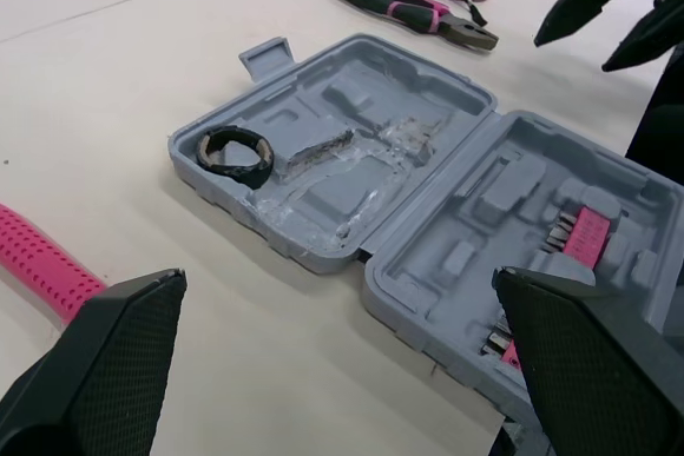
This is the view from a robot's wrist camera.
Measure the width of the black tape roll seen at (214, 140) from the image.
The black tape roll seen at (214, 140): about 4.4cm.

